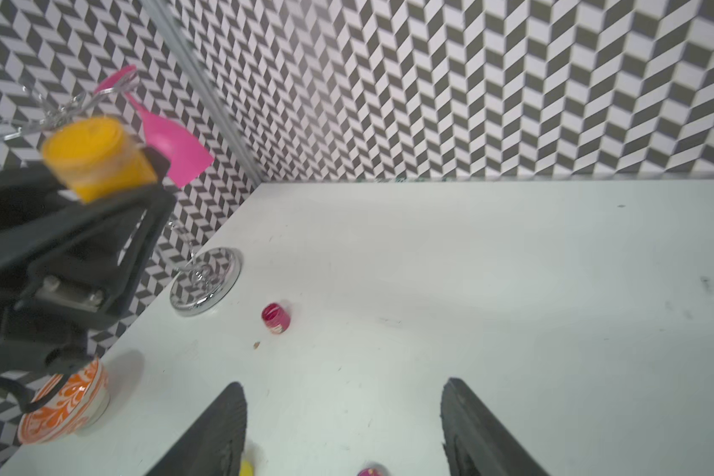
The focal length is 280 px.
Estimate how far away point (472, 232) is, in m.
0.43
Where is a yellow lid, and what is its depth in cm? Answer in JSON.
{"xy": [88, 141], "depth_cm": 12.8}
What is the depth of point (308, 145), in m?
0.66
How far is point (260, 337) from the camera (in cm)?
42.9
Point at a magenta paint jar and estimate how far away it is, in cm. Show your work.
Location: (274, 315)
Edge pixels: (266, 306), (285, 330)
Apparent span = sqrt((285 - 266)**2 + (330 - 306)**2) = 31 px
True span ~ 4.3 cm
Depth = focal length * true span / apparent span = 280 * 4.3 / 31 = 38.8 cm
